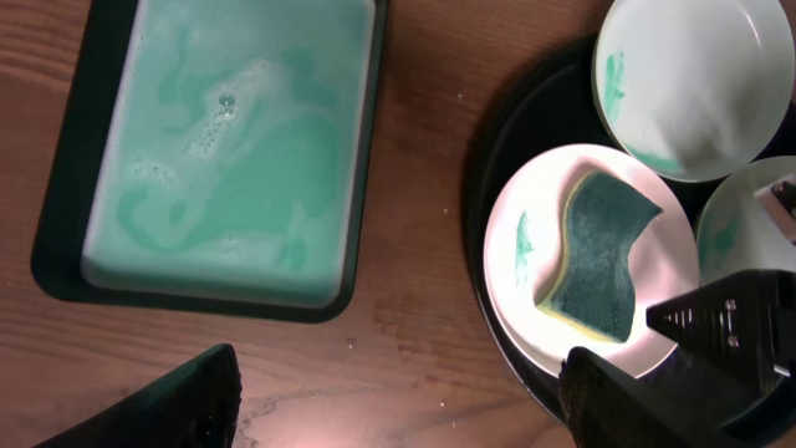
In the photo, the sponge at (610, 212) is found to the right of the gripper.
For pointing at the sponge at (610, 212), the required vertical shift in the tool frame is down.
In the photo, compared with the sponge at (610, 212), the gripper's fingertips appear lower.
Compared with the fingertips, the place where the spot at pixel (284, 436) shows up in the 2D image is lower.
